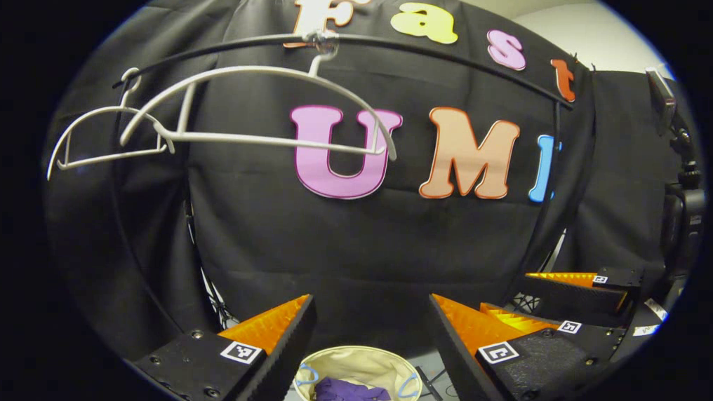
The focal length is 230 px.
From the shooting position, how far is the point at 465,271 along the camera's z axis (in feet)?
2.13

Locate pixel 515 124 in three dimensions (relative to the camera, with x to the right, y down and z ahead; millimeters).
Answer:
(494, -273, 536)

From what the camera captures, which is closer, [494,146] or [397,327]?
[494,146]

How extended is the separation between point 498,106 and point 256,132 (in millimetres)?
731

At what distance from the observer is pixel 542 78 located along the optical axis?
0.50m

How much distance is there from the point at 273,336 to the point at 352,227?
526 mm

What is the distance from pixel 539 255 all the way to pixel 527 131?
1.825ft

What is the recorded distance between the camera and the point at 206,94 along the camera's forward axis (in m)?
0.52

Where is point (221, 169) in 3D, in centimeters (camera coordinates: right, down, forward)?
(-39.5, -10.1, 56.4)

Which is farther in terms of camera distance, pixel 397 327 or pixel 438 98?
pixel 397 327

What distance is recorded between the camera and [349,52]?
0.50m

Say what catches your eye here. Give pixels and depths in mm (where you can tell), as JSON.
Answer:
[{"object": "stand", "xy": [682, 209]}, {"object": "cream laundry hamper", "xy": [363, 358], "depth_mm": 475}, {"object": "black rail", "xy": [415, 48], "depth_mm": 213}, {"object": "purple garment", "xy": [347, 397]}]

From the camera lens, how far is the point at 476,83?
52.0cm

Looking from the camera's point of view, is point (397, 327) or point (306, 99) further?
point (397, 327)

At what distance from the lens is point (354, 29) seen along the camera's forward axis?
1.569ft

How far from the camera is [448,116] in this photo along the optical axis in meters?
0.53

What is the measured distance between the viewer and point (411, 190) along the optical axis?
59.4 cm

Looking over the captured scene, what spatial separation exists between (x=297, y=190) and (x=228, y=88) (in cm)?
43.5
